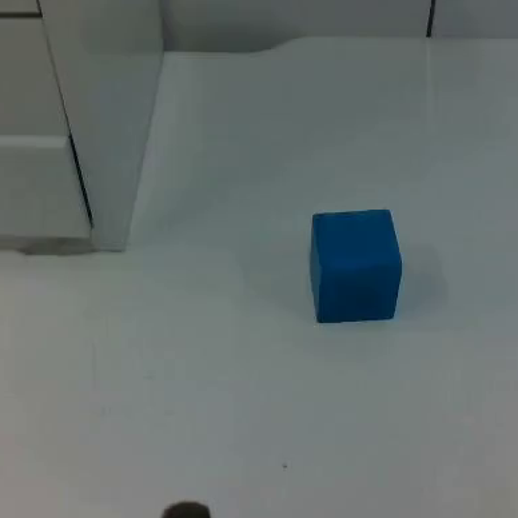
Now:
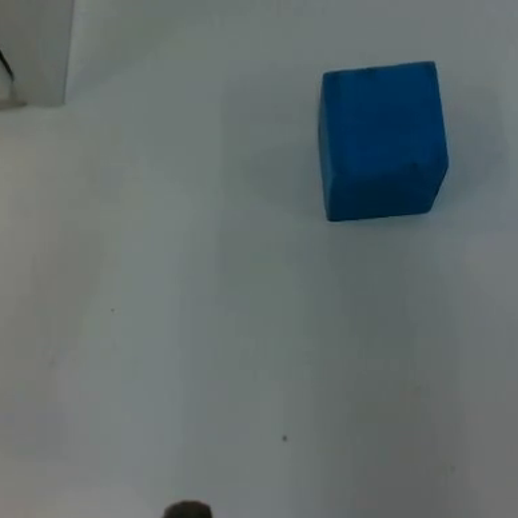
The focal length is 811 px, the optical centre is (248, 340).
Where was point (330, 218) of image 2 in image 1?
[319, 320]
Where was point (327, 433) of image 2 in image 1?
[319, 460]
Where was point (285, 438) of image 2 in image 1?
[285, 464]
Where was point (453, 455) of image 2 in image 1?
[418, 477]
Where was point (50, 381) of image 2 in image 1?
[101, 423]
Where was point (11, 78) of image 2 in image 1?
[91, 226]
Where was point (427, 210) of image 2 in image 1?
[391, 316]
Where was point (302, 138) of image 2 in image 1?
[299, 272]
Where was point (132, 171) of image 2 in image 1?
[173, 291]
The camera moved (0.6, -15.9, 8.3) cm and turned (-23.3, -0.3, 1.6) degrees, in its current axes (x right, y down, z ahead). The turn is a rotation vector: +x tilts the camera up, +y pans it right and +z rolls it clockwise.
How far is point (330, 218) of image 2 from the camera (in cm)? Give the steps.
In image 1: (319, 320)
Lens distortion: small
Corrected for the turn = (319, 320) rotated by (23.3, 0.3, -1.6) degrees = (325, -36)
Parallax in y = -36 − 218 = -254 px
Pixels from centre = -36 − 340 = -376 px
Depth = (focal length × move down − pixels from centre × move ahead) / parallax = (811 × (-15.9) − (-376) × 8.3) / (-254) = (-12894.9 − (-3120.8)) / (-254) = -9774.1 / (-254) = 38.5 cm
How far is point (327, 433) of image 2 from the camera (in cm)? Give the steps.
In image 1: (319, 460)
Lens distortion: small
Corrected for the turn = (319, 460) rotated by (23.3, 0.3, -1.6) degrees = (324, 122)
Parallax in y = 122 − 433 = -311 px
Pixels from centre = 122 − 340 = -218 px
Depth = (focal length × move down − pixels from centre × move ahead) / parallax = (811 × (-15.9) − (-218) × 8.3) / (-311) = (-12894.9 − (-1809.4)) / (-311) = -11085.5 / (-311) = 35.6 cm
